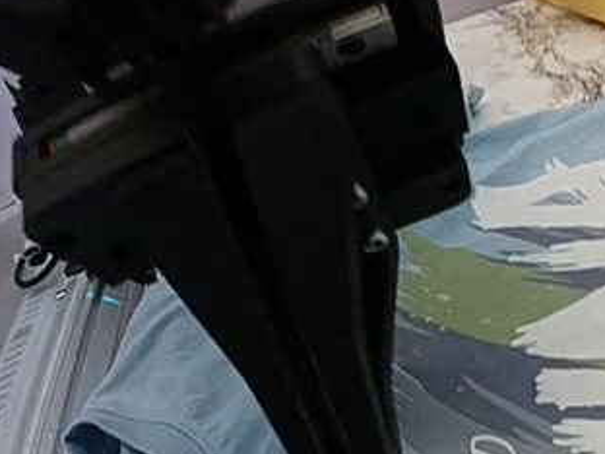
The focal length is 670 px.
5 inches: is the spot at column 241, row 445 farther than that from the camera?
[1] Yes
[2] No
[1]
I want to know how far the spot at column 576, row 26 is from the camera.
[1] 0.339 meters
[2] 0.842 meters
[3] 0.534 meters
[3]
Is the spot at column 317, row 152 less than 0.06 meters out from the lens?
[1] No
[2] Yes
[1]
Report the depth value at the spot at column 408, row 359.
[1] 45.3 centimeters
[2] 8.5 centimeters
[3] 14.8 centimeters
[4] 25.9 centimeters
[4]
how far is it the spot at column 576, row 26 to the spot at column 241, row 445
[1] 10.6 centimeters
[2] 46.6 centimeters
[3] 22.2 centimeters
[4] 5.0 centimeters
[2]
